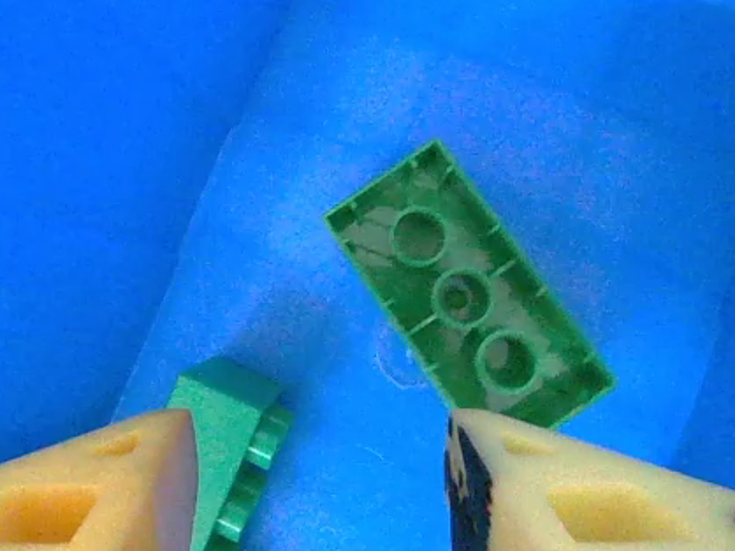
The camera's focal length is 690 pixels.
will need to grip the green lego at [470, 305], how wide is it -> 1.2 inches
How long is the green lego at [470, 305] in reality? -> 2.5 inches
